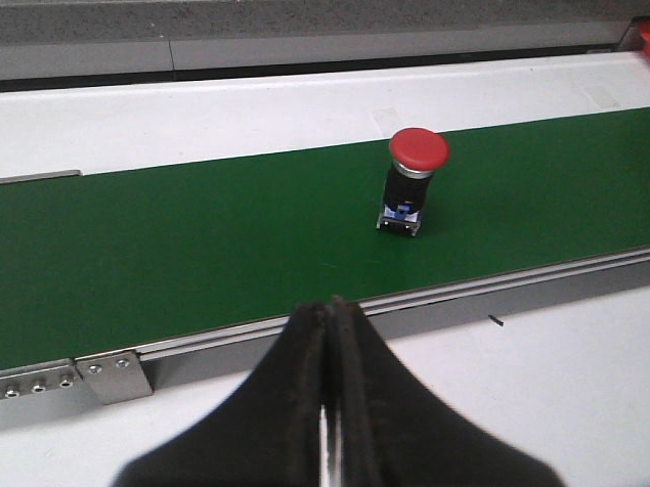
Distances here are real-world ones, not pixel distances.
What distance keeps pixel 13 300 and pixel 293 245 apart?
0.18m

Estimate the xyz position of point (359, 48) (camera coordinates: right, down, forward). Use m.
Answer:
(0.041, -0.231, 0.586)

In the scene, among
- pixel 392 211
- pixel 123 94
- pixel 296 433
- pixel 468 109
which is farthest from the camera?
pixel 468 109

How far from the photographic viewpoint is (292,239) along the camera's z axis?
360mm

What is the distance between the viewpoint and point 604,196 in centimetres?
41.0

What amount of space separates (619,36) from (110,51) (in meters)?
0.64

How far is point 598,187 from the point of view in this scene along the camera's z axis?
41.6cm

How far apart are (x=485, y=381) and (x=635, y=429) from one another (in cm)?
10.8

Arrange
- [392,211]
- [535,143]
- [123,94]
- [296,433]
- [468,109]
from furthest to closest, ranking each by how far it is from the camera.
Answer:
[468,109] > [123,94] > [535,143] > [392,211] > [296,433]

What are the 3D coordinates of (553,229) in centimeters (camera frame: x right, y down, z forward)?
(17.4, -1.1, 38.5)

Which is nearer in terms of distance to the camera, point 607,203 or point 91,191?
point 91,191

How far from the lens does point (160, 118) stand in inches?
20.45

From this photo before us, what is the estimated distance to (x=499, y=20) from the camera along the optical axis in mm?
581

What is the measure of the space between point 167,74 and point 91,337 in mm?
355

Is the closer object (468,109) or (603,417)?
(603,417)

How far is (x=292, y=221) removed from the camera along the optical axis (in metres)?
0.37

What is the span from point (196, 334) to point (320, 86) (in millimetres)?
364

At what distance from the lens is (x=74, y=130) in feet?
1.63

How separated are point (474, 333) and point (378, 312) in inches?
4.02

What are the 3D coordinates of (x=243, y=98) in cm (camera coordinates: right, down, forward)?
(-9.1, -16.1, 55.1)

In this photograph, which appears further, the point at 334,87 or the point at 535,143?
the point at 334,87

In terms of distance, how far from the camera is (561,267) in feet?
1.21

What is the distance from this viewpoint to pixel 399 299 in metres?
0.34
